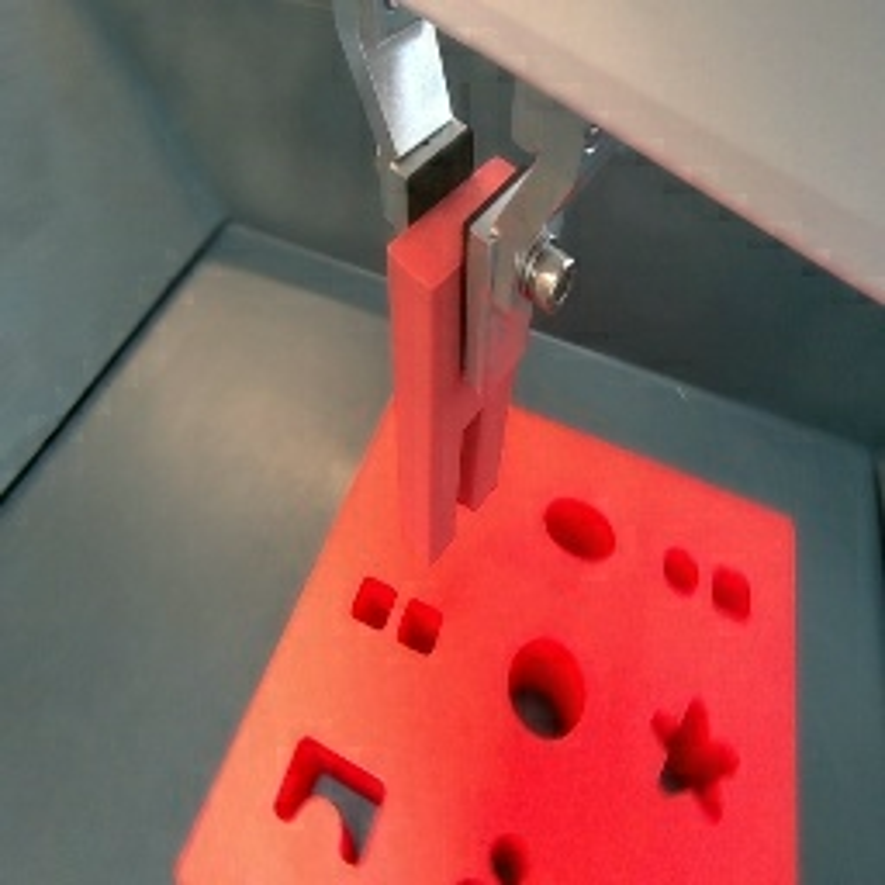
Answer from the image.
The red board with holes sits 24.8 cm from the camera.
